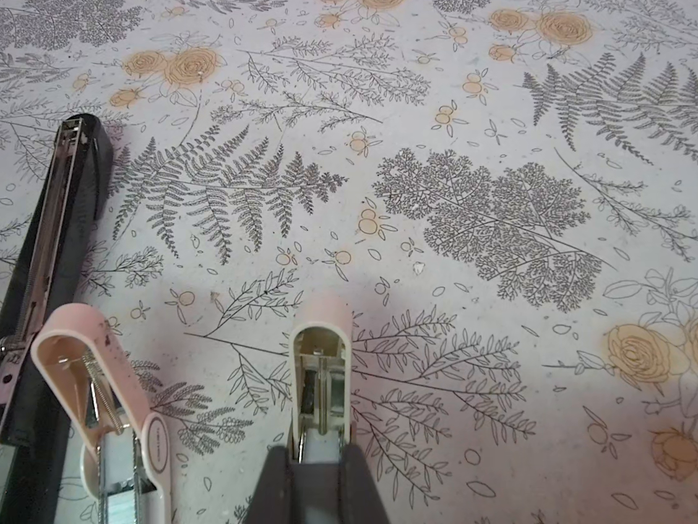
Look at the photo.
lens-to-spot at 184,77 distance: 30.6 cm
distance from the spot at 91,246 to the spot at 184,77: 14.5 cm
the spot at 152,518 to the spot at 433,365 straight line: 13.6 cm
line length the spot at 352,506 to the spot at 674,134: 30.5 cm
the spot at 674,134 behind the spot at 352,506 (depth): 19.6 cm
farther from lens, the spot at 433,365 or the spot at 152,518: The spot at 433,365
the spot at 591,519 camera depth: 18.1 cm
